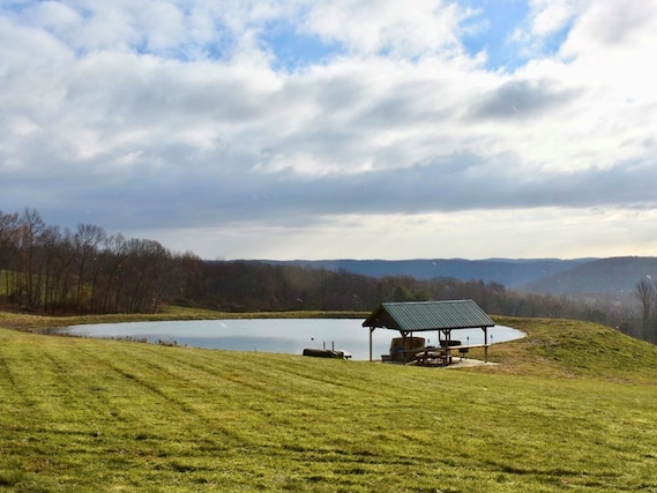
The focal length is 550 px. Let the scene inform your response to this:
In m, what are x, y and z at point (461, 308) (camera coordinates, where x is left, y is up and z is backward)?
(-7.71, -3.63, -31.88)

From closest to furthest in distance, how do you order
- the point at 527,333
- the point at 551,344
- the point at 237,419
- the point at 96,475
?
the point at 96,475, the point at 237,419, the point at 551,344, the point at 527,333

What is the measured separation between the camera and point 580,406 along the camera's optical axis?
13938mm

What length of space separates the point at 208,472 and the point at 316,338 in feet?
106

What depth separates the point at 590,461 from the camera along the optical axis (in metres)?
9.09

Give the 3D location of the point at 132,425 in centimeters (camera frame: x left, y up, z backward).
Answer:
(355, -324, -1004)

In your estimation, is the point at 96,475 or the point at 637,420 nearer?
the point at 96,475

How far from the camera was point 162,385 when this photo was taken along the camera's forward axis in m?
14.3

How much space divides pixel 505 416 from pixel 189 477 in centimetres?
751

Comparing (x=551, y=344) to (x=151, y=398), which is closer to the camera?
(x=151, y=398)

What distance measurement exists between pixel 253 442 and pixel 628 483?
584 cm

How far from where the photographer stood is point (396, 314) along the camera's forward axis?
29257 millimetres

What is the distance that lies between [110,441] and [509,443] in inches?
271

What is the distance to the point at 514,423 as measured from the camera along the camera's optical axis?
1161 centimetres

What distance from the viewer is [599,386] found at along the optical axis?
21085 mm

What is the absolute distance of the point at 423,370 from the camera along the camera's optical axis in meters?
22.7

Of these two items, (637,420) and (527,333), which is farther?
(527,333)

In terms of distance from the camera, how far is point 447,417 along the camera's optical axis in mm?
11827

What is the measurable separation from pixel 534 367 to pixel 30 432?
2516cm

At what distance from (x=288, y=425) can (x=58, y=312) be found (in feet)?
230

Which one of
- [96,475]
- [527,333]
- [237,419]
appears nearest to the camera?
[96,475]

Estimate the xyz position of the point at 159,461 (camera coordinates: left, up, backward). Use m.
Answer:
(2.50, -3.19, -8.23)

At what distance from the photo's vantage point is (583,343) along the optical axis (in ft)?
124
